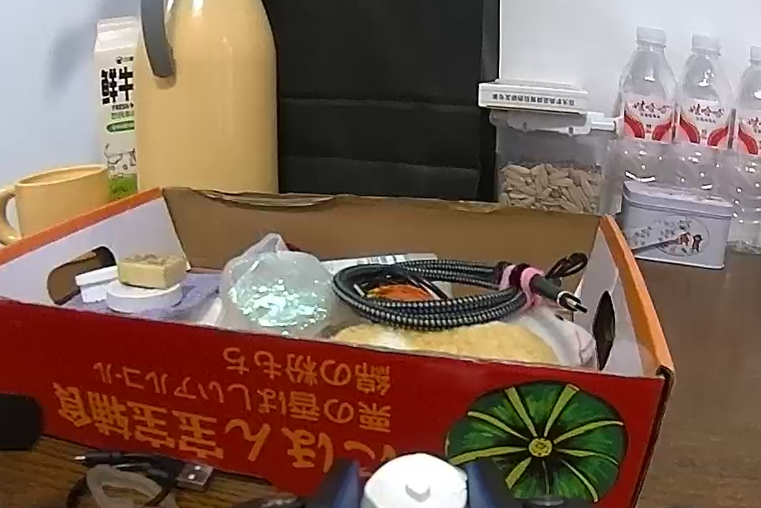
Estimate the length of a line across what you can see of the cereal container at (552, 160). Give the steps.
Physical size ≈ 10.7 cm
Edge pixels: (496, 160), (609, 163)
Apparent size = √((609 - 496)² + (163 - 160)²) = 113 px
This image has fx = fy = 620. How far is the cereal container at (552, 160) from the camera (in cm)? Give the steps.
Distance = focal length · physical size / apparent size = 620 · 10.7 / 113 = 58.7 cm
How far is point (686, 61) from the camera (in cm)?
58.1
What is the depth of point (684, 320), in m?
0.41
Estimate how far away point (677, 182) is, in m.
0.59
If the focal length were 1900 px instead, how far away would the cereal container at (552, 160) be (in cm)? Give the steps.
Distance = focal length · physical size / apparent size = 1900 · 10.7 / 113 = 179.9 cm
